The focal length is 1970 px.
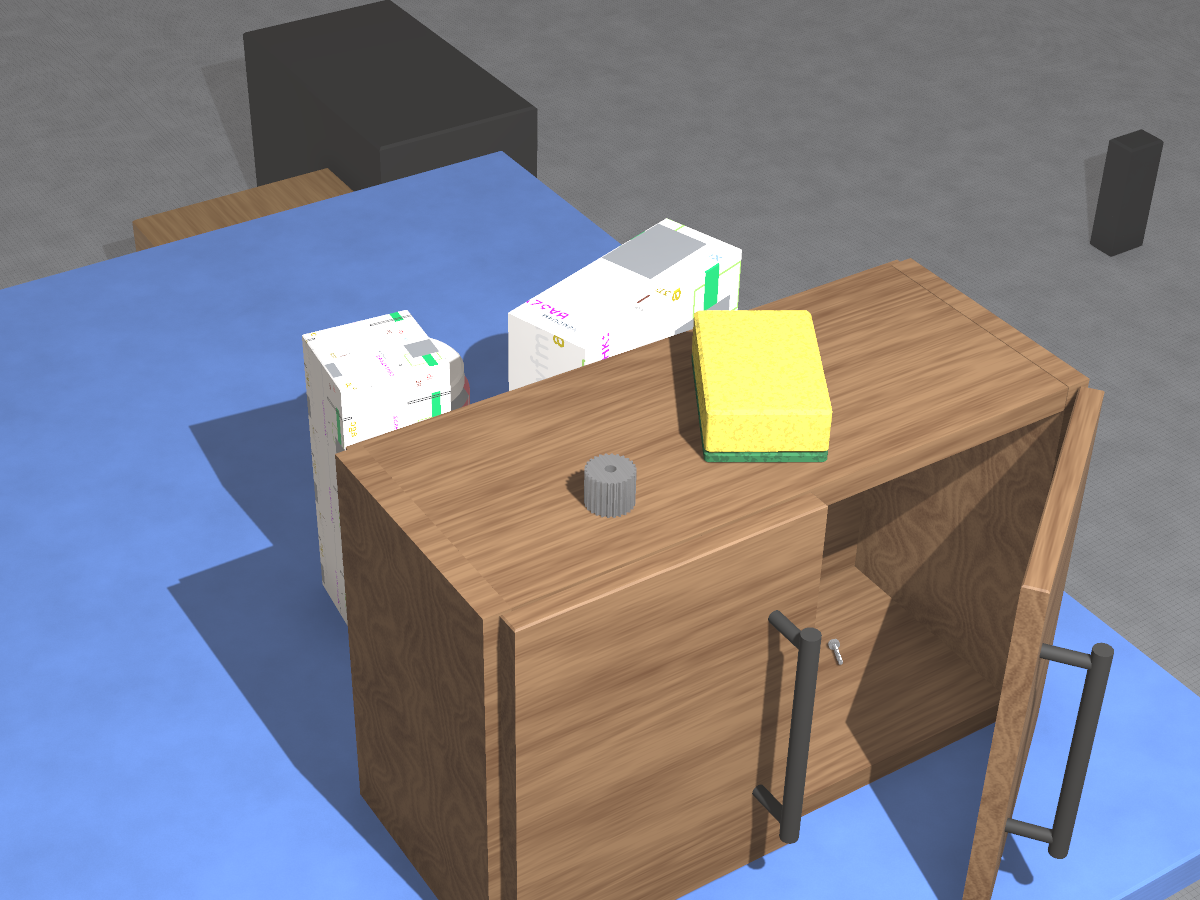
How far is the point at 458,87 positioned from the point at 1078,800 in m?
2.218

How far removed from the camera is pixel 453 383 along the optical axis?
1.329 m

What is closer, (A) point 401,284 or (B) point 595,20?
(A) point 401,284

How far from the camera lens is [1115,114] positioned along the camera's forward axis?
383.6 centimetres

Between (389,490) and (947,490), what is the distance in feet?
1.273

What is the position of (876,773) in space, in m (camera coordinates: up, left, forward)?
(-0.196, -0.167, 1.194)

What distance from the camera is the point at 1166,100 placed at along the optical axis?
3891 mm

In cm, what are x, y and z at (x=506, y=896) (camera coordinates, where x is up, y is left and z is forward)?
(-23.6, 5.0, 104.4)

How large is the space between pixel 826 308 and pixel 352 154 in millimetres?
1954

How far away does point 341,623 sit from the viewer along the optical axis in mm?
1305

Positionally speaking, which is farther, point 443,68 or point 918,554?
point 443,68

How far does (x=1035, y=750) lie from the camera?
1.221 meters

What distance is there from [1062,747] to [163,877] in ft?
1.800

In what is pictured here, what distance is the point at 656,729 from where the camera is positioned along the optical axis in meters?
1.023

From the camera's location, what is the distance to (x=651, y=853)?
1.078 meters

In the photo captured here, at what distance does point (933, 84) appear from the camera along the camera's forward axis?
12.892 feet

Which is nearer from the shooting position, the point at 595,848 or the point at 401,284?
the point at 595,848
